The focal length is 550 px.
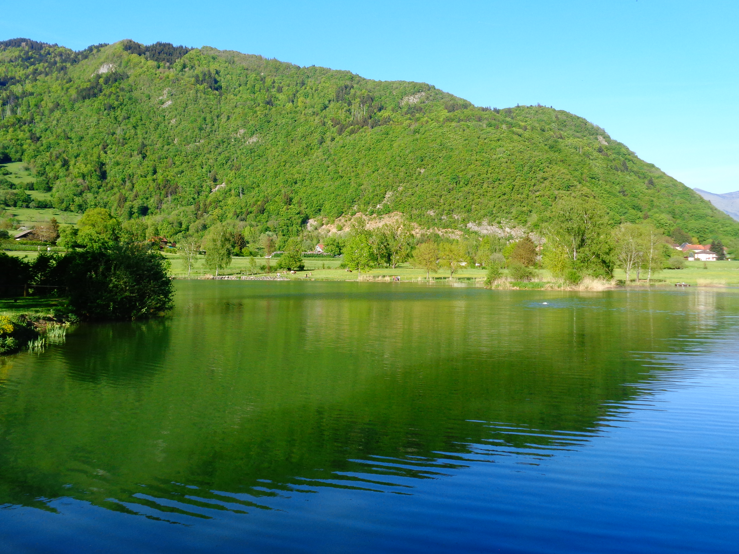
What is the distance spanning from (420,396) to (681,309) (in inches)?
1473

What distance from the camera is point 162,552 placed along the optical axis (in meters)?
6.64

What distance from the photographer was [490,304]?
49881 millimetres

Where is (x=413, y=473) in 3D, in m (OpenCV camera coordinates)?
(0.74, 3.33, 9.43)

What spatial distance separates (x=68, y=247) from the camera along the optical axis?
6906 cm

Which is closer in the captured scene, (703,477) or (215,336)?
(703,477)

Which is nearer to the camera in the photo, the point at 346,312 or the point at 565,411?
the point at 565,411

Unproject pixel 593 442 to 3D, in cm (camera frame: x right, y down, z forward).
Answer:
(449, 333, 1123)

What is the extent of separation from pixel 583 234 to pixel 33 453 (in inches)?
2961

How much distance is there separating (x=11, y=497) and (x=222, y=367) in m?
11.0

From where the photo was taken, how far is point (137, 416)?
12.9m

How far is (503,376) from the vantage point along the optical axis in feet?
59.2

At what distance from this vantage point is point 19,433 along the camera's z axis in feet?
37.4

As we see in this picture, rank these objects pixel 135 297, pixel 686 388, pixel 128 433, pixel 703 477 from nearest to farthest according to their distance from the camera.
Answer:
1. pixel 703 477
2. pixel 128 433
3. pixel 686 388
4. pixel 135 297

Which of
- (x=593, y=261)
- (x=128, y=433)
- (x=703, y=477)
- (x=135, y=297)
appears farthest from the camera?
(x=593, y=261)

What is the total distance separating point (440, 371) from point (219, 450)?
392 inches

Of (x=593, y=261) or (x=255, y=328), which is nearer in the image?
(x=255, y=328)

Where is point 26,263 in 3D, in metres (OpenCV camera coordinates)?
(-25.23, -1.02, 39.70)

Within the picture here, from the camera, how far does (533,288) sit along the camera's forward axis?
247 ft

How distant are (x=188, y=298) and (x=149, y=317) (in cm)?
1924

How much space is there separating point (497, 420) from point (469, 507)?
16.7 ft

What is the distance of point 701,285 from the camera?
8071cm

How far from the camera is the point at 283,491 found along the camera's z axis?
8.56 meters
